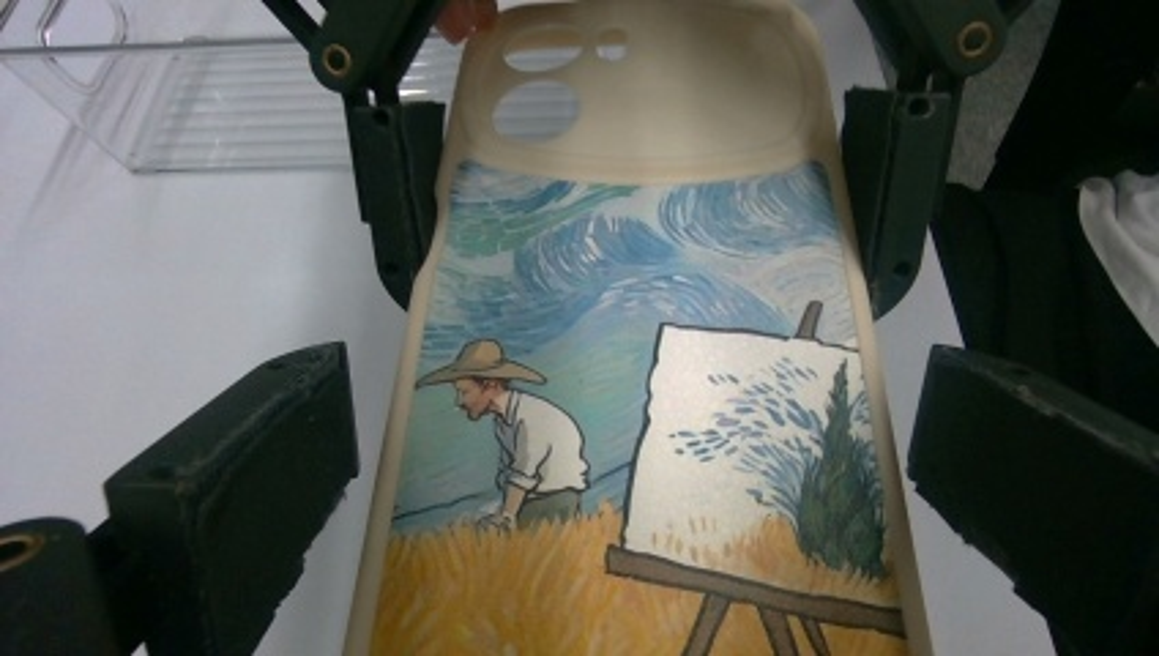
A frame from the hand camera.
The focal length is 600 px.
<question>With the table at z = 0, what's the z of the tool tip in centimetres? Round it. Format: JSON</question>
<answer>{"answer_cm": 12}</answer>
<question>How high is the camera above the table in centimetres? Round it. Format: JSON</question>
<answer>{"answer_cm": 23}</answer>
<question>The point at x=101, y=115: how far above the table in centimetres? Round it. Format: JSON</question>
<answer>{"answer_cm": 2}</answer>
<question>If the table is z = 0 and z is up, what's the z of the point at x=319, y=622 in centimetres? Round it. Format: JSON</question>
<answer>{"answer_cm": 0}</answer>
